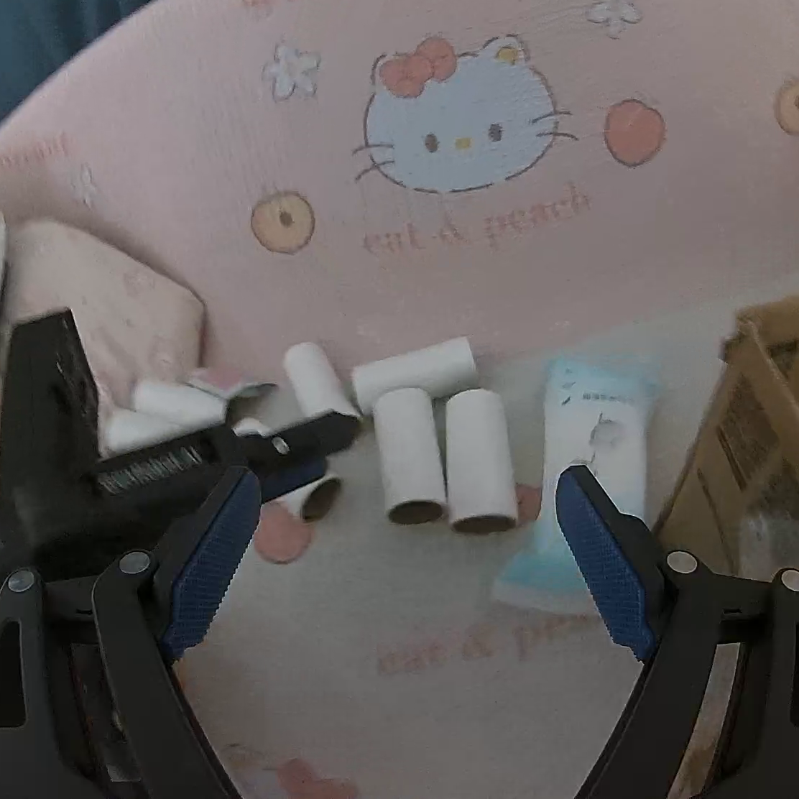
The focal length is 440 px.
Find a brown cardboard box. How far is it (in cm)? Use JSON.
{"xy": [756, 505], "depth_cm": 10.5}
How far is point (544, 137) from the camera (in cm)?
36.6
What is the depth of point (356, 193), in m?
0.402
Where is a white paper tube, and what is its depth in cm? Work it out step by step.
Pixel: (440, 368)
Edges: (356, 394), (474, 361)
Apparent size = √((474 − 356)² + (394 − 361)²) = 123 px
Physical size ≈ 9.9 cm
Depth = focal length × physical size / apparent size = 440 × 9.9 / 123 = 35.4 cm
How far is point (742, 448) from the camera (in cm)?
11.6
